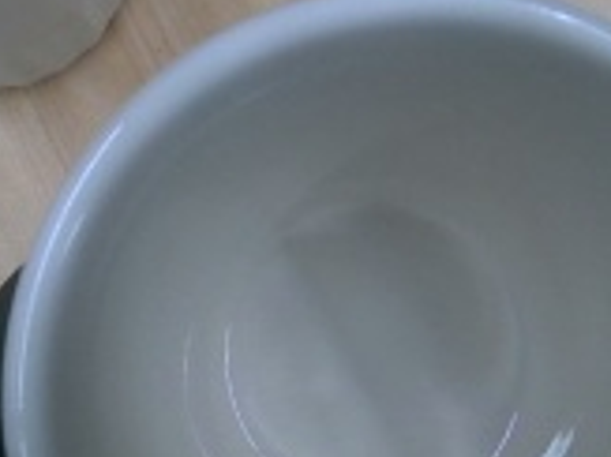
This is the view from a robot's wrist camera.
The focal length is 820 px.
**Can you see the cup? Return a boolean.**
true

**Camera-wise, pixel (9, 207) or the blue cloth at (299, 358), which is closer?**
I don't see a blue cloth.

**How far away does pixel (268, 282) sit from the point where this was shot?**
0.096m

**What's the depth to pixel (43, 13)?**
0.154m

